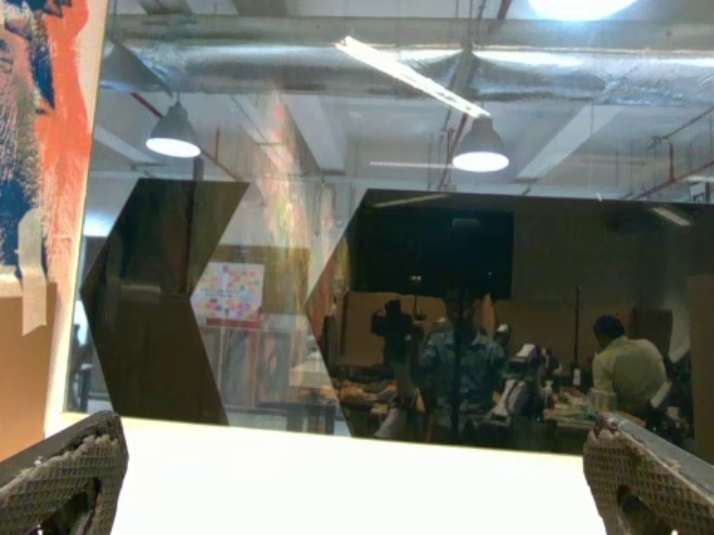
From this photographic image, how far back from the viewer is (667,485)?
7.2 cm

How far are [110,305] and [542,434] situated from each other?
79.0cm

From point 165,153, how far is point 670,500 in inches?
37.54

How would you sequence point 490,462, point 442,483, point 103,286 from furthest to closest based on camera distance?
point 103,286 → point 490,462 → point 442,483

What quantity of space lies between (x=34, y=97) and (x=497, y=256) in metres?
0.808

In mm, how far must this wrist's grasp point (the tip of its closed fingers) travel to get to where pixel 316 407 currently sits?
770

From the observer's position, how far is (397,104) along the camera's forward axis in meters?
0.874

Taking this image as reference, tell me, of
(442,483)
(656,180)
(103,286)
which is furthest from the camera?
(103,286)

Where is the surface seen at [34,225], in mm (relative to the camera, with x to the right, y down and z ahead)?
(-526, -69, 779)

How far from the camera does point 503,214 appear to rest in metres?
0.836

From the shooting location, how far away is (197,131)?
0.899 metres

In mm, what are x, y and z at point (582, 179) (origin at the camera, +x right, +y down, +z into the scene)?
(387, -152, 831)

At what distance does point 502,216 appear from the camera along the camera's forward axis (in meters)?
0.836

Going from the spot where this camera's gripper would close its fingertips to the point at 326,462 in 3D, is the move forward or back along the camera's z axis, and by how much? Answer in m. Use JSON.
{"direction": "forward", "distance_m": 0.628}

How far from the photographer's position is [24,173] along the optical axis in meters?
0.756

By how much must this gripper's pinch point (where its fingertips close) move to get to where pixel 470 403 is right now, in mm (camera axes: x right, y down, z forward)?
(192, 194, 713)

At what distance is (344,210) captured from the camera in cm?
86.1

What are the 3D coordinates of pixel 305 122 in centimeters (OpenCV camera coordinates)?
(-9.4, -26.5, 88.4)

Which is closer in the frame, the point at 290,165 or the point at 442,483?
the point at 442,483

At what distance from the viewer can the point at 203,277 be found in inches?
34.37

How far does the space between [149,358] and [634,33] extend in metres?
1.164

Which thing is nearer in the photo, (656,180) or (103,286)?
(656,180)

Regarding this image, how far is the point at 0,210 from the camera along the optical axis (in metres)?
0.713

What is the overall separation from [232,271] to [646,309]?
0.709 metres

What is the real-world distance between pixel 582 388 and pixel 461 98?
0.539 meters

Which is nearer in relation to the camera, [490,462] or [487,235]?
[490,462]

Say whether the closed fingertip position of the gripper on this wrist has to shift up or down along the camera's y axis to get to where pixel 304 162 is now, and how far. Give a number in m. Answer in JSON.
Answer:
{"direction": "up", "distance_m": 0.224}
